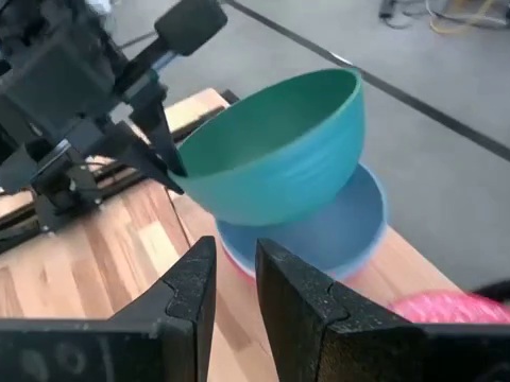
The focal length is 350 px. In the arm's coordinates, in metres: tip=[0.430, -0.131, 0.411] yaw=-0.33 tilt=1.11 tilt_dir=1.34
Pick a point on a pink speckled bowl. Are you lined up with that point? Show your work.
Pink speckled bowl: pixel (455, 311)
Spot straight below the gripper: below the image
Gap right in the image ~ 0.119 m
Gap up in the image ~ 0.027 m
Image right, in the arm's axes = (cos(yaw), sin(yaw)) = (cos(-0.33), sin(-0.33)) = (0.946, -0.324)
Image up, in the arm's axes = (-sin(yaw), cos(yaw)) = (0.324, 0.946)
Move = gap right * image right + gap up * image up = 0.119 * (0.946, -0.324) + 0.027 * (0.324, 0.946) = (0.121, -0.013) m
New position = tip + move = (0.430, -0.131) + (0.121, -0.013) = (0.551, -0.144) m
Length of the move = sqrt(0.121**2 + (-0.013)**2) = 0.122 m
Lined up (within 0.02 m)? 0.122 >= 0.02, so no
